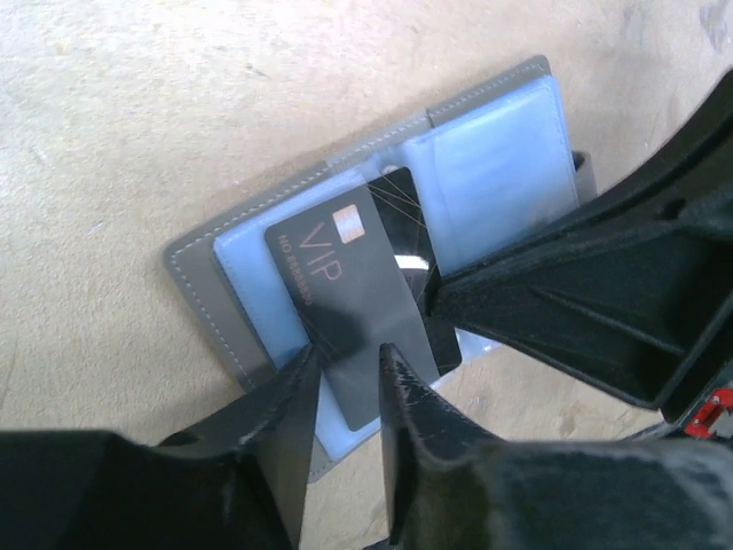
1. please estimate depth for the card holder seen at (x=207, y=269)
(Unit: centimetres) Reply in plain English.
The distance between the lens and the card holder seen at (x=207, y=269) is 13.2 cm.
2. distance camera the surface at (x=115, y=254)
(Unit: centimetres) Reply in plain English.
Relative to the camera, the surface at (x=115, y=254) sits at a depth of 12.4 cm.
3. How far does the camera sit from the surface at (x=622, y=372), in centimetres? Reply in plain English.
The z-distance from the camera to the surface at (x=622, y=372) is 15.0 cm.
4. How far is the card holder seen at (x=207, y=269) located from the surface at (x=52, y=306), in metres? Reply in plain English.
The real-world distance between the card holder seen at (x=207, y=269) and the surface at (x=52, y=306) is approximately 0.041 m.
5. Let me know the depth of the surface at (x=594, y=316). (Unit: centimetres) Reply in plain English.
The surface at (x=594, y=316) has a depth from the camera of 14.4 cm.
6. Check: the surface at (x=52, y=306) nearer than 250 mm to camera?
Yes
